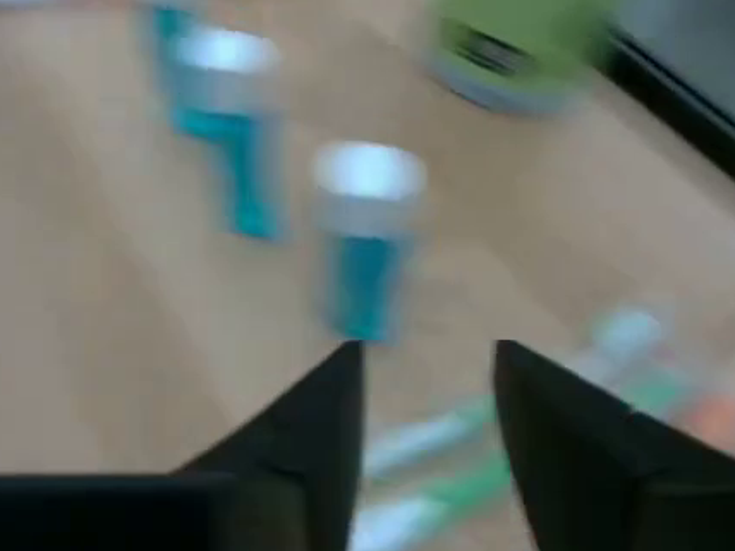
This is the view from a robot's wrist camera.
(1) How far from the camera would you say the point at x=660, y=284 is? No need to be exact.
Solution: approx. 26 cm
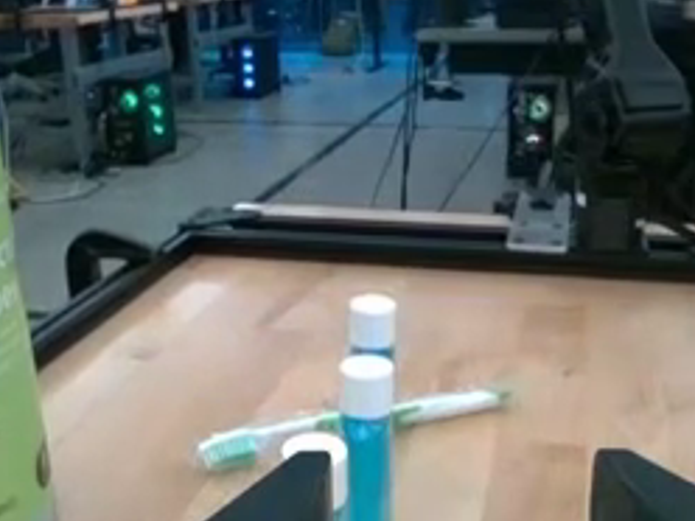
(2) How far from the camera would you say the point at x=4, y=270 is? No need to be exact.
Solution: approx. 38 cm
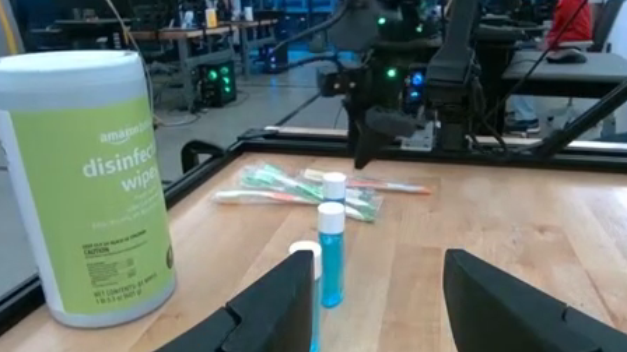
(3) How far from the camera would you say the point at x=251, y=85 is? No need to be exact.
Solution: approx. 555 cm
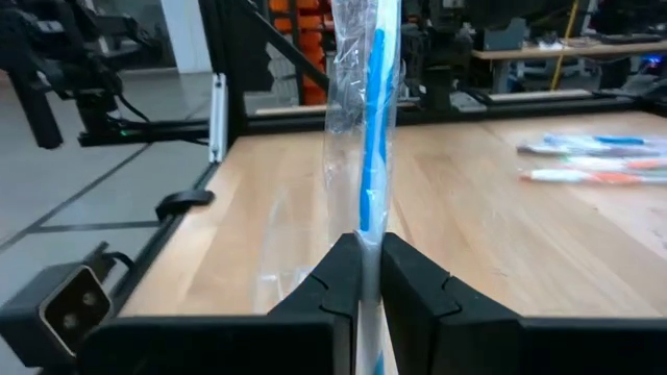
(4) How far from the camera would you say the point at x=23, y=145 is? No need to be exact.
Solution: approx. 319 cm
